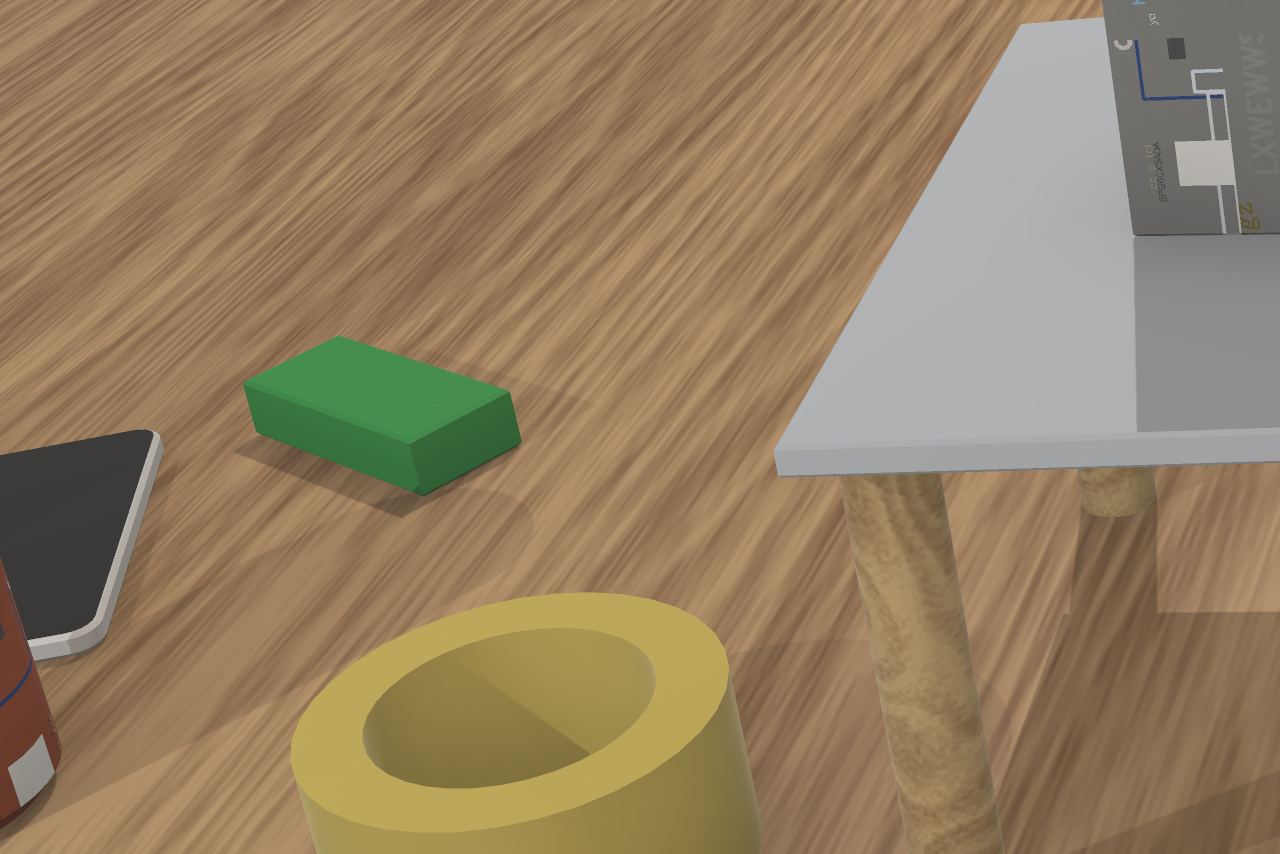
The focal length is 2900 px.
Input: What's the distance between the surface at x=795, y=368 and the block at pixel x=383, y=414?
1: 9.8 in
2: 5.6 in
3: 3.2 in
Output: 2
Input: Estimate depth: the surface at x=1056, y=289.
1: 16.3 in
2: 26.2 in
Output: 2
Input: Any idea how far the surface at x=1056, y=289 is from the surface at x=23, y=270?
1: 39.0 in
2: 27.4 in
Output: 2
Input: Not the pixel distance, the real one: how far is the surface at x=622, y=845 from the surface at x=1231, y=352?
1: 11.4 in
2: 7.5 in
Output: 2
